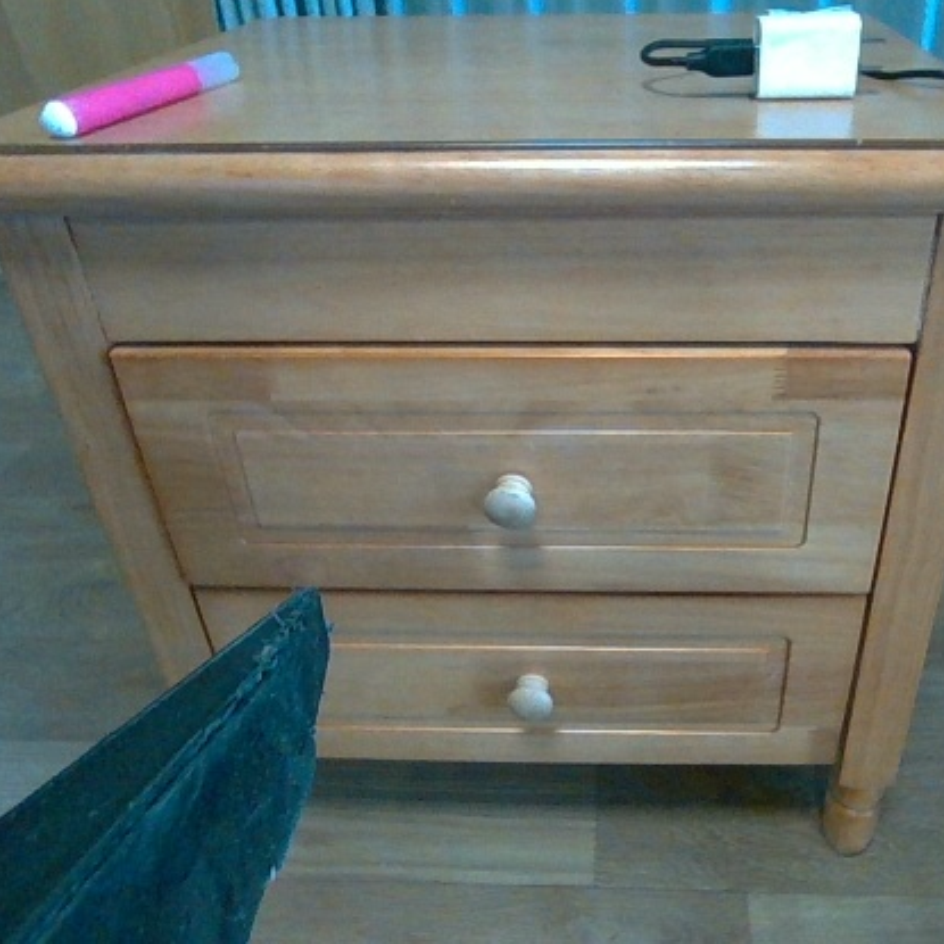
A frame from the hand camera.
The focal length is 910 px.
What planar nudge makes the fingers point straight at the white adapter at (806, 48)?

Right 8.3 cm, up 0.4 cm

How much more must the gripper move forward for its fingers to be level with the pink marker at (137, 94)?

35.5 cm

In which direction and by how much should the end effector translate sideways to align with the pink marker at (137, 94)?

Left 22.7 cm

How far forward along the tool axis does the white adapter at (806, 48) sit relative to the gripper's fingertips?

37.4 cm

